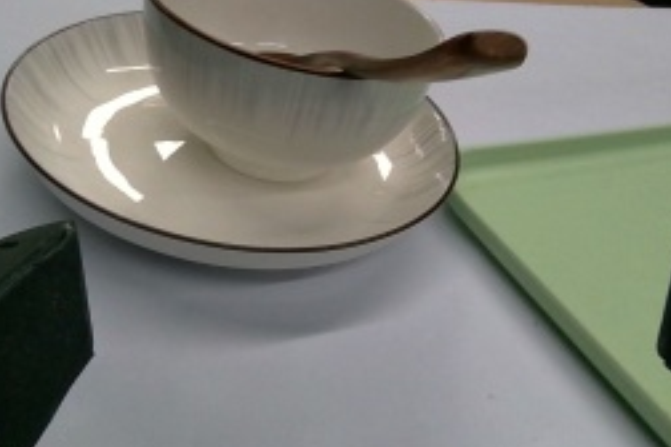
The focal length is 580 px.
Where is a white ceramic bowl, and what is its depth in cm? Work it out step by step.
Pixel: (288, 121)
Edge pixels: (147, 36), (418, 104)
Apparent size = sqrt((418 - 147)^2 + (104 - 36)^2) = 279 px
Physical size: about 9.8 cm
Depth = focal length * physical size / apparent size = 580 * 9.8 / 279 = 20.4 cm
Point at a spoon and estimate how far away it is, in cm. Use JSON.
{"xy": [480, 51], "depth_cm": 11.2}
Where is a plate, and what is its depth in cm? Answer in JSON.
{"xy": [99, 137], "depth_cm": 24.5}
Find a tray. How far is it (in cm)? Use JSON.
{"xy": [579, 206], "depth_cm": 28.7}
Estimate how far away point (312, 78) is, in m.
0.179
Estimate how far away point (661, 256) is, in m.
0.269
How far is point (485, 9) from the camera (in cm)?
51.5
